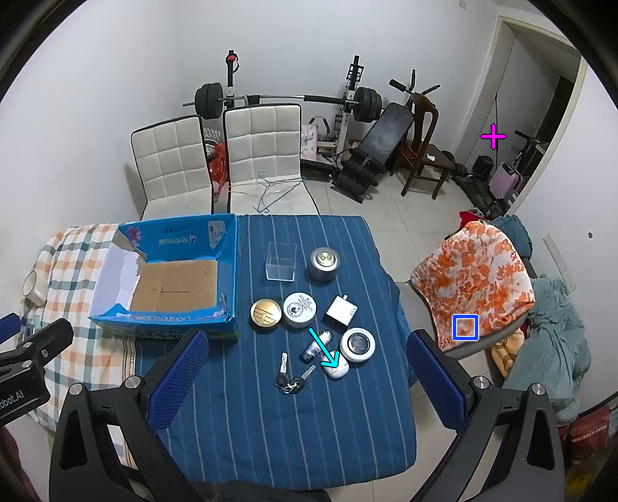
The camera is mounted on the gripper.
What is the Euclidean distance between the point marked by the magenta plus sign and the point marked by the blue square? 286.1 centimeters
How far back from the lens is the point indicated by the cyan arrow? Roughly 42.7 centimeters from the viewpoint.
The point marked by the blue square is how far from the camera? 64.1 centimeters or so.
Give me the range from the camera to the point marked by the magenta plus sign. Estimated at 197.2 centimeters.
